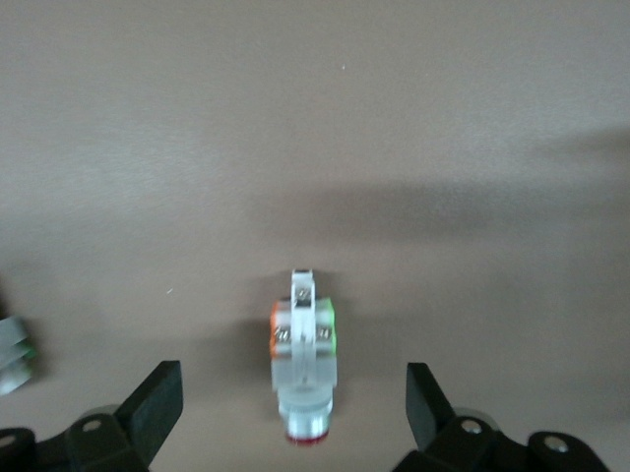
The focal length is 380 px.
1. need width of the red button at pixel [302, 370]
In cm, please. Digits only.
3.0
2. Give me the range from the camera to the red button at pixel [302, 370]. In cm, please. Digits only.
17.4
